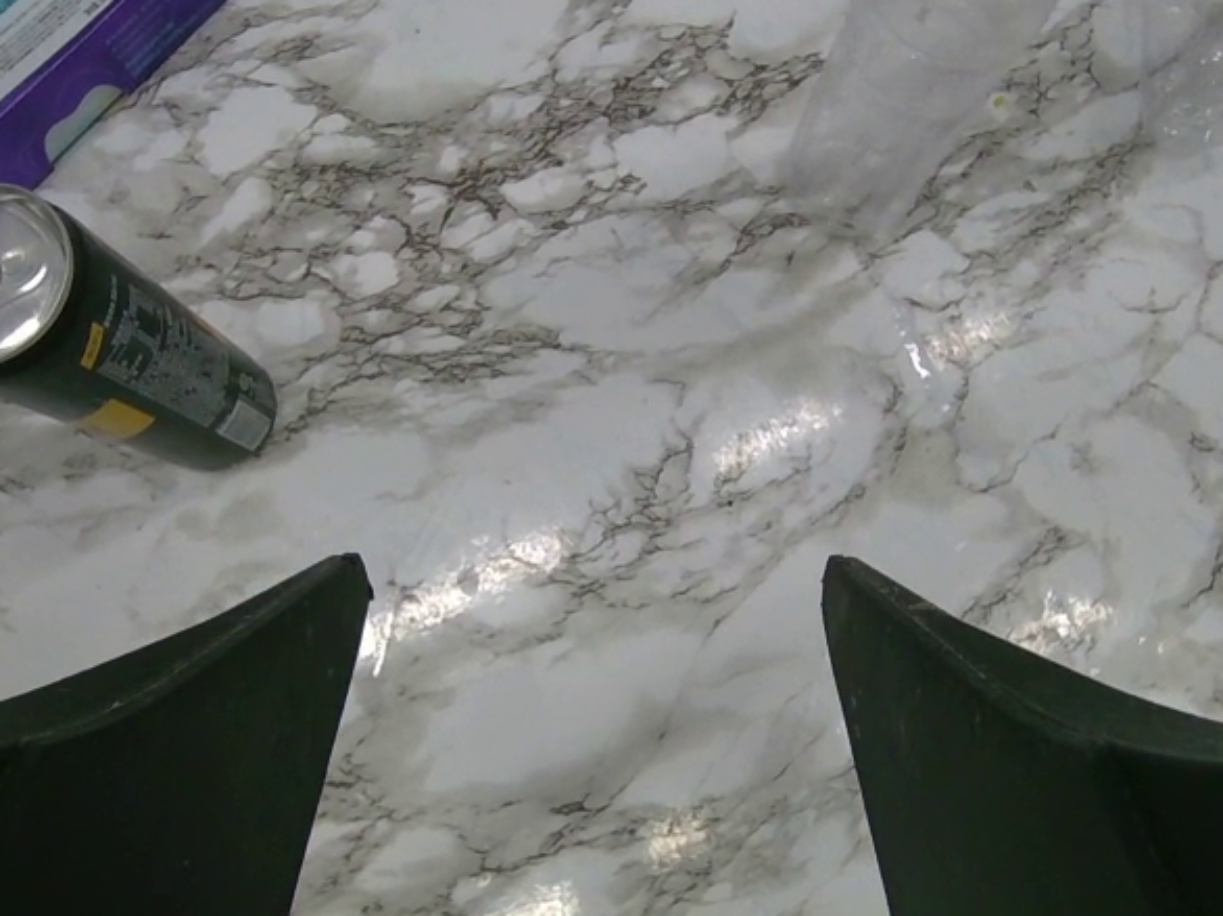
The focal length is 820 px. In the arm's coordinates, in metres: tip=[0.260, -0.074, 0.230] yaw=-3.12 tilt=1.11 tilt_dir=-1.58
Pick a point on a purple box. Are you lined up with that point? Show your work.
Purple box: pixel (69, 34)
Where the gripper would land if it went straight down: (585, 629)
Gap right in the image ≈ -0.231 m
Gap up in the image ≈ 0.254 m
Image right, in the arm's axes = (cos(yaw), sin(yaw)) = (cos(-3.12), sin(-3.12)) = (-1.000, -0.022)
Image up, in the arm's axes = (-sin(yaw), cos(yaw)) = (0.022, -1.000)
Move = gap right × image right + gap up × image up = -0.231 × (-1.000, -0.022) + 0.254 × (0.022, -1.000) = (0.237, -0.249) m
New position = tip + move = (0.260, -0.074) + (0.237, -0.249) = (0.497, -0.323) m
Distance to move = √(0.237² + (-0.249)²) = 0.344 m
Lined up (within 0.02 m)? 0.344 ≥ 0.02, so no
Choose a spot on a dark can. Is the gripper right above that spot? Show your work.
Dark can: pixel (65, 334)
Where the gripper would land if it went straight down: (585, 629)
Gap right in the image ≈ -0.148 m
Gap up in the image ≈ 0.074 m
Image right, in the arm's axes = (cos(yaw), sin(yaw)) = (cos(-3.12), sin(-3.12)) = (-1.000, -0.022)
Image up, in the arm's axes = (-sin(yaw), cos(yaw)) = (0.022, -1.000)
Move = gap right × image right + gap up × image up = -0.148 × (-1.000, -0.022) + 0.074 × (0.022, -1.000) = (0.150, -0.071) m
New position = tip + move = (0.260, -0.074) + (0.150, -0.071) = (0.410, -0.145) m
Distance to move = √(0.150² + (-0.071)²) = 0.166 m
Lined up (within 0.02 m)? 0.166 ≥ 0.02, so no
